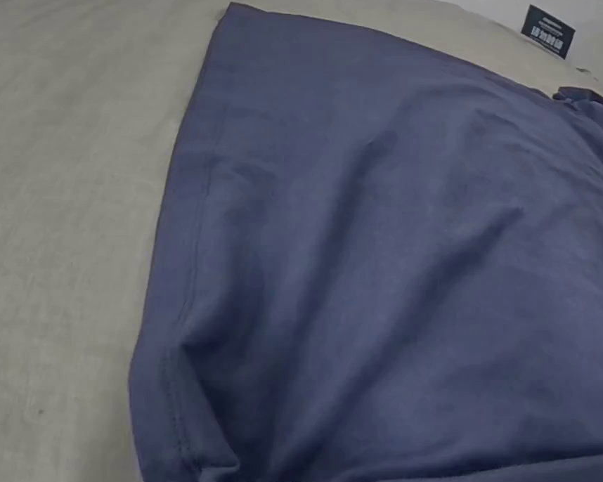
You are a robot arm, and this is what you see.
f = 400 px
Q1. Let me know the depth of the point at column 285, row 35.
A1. 36.7 cm

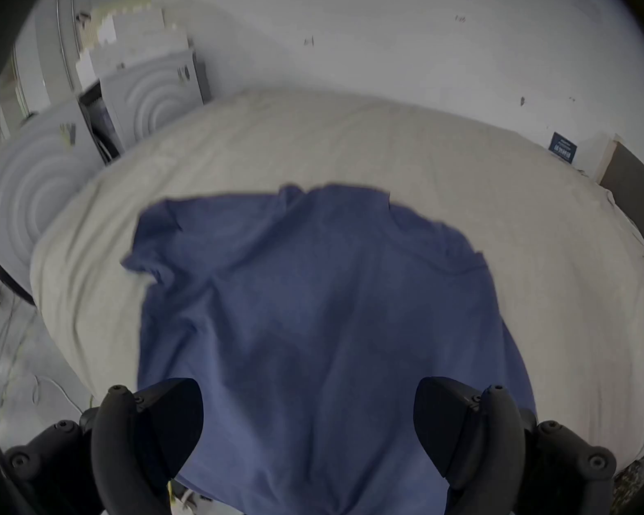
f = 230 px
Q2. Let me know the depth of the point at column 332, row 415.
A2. 14.0 cm

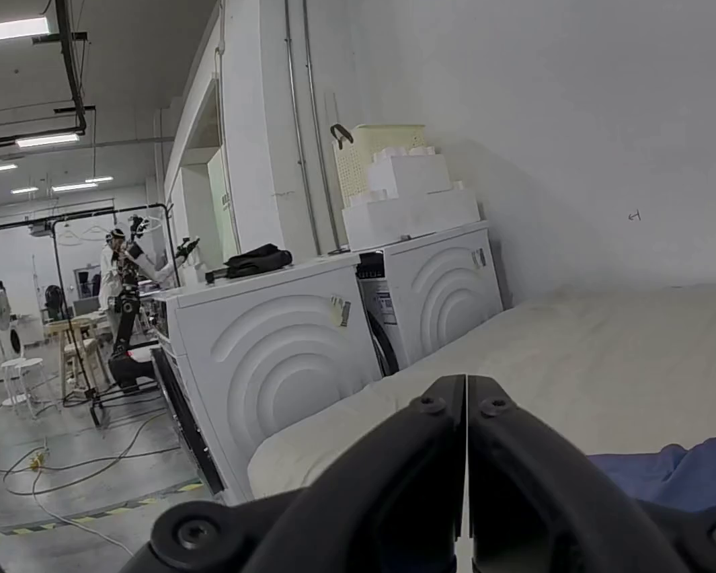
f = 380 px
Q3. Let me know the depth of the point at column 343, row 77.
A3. 211.6 cm

